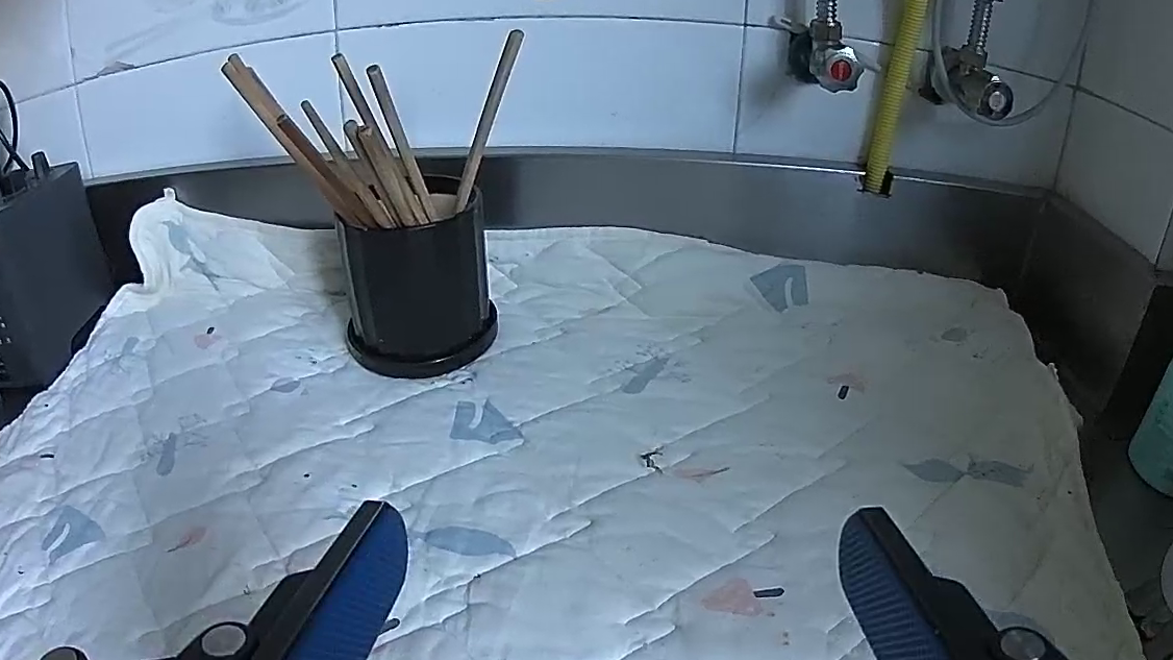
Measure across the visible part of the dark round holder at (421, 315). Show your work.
Real size ~ 9.7 cm
Edges: (349, 298), (487, 279)
Size in pixels = sqrt((487 - 349)**2 + (298 - 279)**2) = 139 px
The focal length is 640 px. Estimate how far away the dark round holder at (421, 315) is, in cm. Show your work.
Depth = focal length * real size / size in pixels = 640 * 9.7 / 139 = 44.7 cm
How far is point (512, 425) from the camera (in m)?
0.39
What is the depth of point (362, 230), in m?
0.38
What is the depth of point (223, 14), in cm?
43.2
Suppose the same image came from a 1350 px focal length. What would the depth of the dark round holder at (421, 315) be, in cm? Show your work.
Depth = focal length * real size / size in pixels = 1350 * 9.7 / 139 = 94.2 cm
